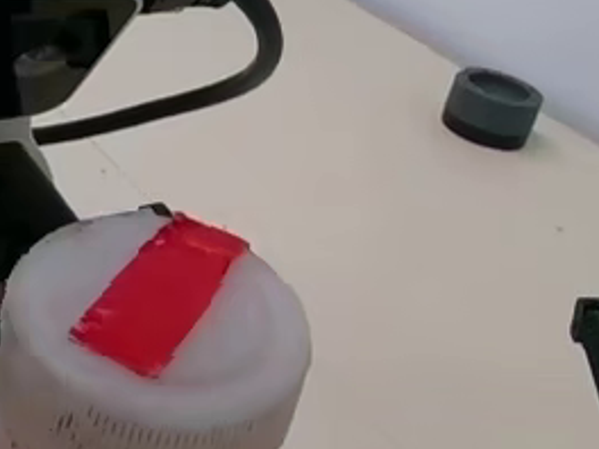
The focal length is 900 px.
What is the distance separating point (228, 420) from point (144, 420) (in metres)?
0.01

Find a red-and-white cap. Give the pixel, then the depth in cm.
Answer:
(150, 325), 11.9 cm

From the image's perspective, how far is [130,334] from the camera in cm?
11.7

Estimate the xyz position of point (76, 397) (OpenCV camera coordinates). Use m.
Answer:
(-0.028, 0.022, 0.110)

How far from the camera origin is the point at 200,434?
11.3 cm

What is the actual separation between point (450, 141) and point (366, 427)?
0.32 meters

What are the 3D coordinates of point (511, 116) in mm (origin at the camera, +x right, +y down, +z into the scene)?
(142, -73, 633)

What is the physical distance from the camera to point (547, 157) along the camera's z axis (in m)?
0.65

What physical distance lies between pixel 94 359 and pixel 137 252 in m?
0.02

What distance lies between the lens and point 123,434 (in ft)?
0.36

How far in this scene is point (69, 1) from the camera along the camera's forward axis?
0.13 m

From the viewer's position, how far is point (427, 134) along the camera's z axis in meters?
0.63

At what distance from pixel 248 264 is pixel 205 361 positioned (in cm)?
2.2

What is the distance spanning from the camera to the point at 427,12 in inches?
31.27

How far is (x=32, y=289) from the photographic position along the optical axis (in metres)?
0.12
